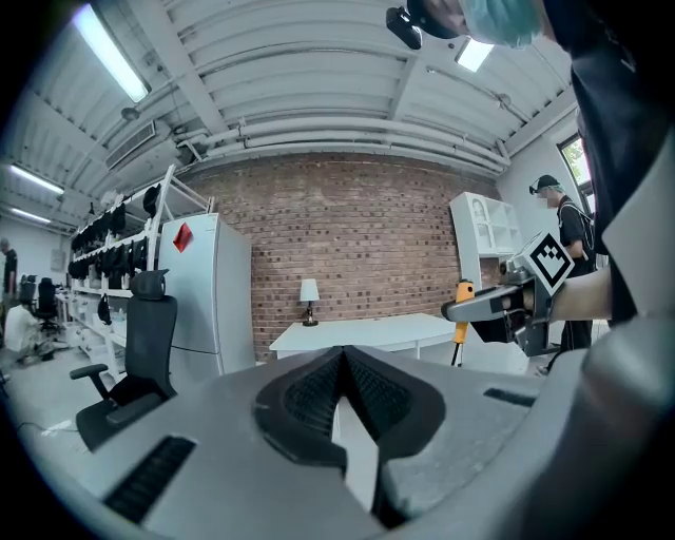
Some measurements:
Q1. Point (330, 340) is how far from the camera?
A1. 3.1 ft

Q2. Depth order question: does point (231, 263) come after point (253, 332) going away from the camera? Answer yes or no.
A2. no

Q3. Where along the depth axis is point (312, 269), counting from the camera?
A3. 4.7 ft

